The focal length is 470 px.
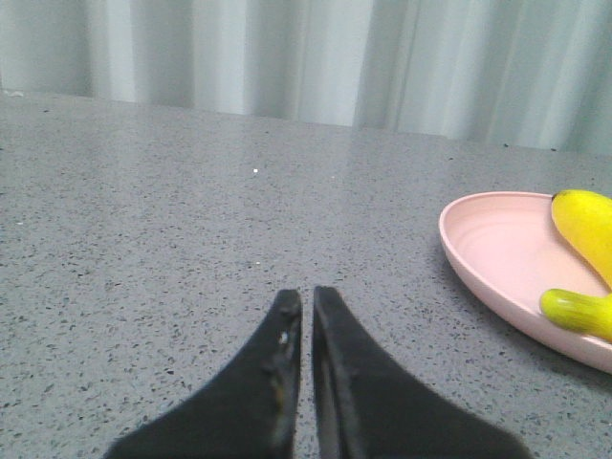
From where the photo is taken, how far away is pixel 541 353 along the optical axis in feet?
0.804

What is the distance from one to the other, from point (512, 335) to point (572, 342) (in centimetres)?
4.1

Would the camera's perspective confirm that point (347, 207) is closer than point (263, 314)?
No

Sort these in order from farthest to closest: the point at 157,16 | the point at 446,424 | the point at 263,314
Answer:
the point at 157,16, the point at 263,314, the point at 446,424

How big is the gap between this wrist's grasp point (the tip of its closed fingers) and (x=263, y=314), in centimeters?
13.8

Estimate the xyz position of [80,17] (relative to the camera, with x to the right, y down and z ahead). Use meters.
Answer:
(-0.291, -0.249, 0.614)

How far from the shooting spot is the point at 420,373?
222mm

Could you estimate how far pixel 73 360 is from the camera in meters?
0.208

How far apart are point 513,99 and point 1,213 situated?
0.600 m

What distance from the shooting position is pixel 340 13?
23.59 inches

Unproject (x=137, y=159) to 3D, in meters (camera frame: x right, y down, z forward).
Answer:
(-0.160, -0.048, 0.446)

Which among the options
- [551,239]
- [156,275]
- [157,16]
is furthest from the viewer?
[157,16]

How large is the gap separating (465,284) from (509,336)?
4.9cm

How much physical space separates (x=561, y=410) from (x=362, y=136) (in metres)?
0.443

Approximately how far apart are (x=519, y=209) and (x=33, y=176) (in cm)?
38.9

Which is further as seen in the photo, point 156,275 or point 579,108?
point 579,108

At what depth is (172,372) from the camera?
207 millimetres

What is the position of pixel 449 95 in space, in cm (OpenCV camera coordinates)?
(19.0, -15.3, 62.8)

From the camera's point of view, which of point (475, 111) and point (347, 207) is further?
point (475, 111)

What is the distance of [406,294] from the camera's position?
281 millimetres

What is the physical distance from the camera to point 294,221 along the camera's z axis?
1.172 feet

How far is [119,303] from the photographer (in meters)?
0.246

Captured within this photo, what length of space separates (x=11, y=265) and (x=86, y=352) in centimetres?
9.2

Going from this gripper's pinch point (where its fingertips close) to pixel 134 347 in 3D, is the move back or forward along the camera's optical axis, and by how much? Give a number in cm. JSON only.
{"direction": "forward", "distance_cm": 10.2}

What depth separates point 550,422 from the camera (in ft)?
0.668

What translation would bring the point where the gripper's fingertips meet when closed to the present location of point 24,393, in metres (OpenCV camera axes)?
(-0.111, 0.040, 0.072)

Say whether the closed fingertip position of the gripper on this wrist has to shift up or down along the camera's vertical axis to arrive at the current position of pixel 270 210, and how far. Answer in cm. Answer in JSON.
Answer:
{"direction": "up", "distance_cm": 3.3}
